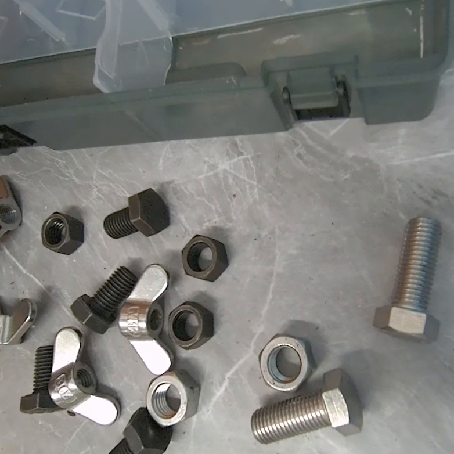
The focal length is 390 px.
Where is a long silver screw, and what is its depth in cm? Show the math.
Position in the image: (404, 318)
Edges: (402, 337), (434, 219)
Span in the image = √((434 - 402)² + (337 - 219)²) = 122 px
Actual span ≈ 5.1 cm
Depth = focal length · actual span / span in the image = 390 · 5.1 / 122 = 16.3 cm
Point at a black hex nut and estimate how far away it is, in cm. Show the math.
Position in the image: (64, 231)
Edges: (42, 226), (83, 241)
Span in the image = √((83 - 42)² + (241 - 226)²) = 44 px
Actual span ≈ 2.7 cm
Depth = focal length · actual span / span in the image = 390 · 2.7 / 44 = 23.9 cm
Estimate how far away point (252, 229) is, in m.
0.207
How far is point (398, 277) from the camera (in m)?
0.172
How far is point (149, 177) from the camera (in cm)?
23.0
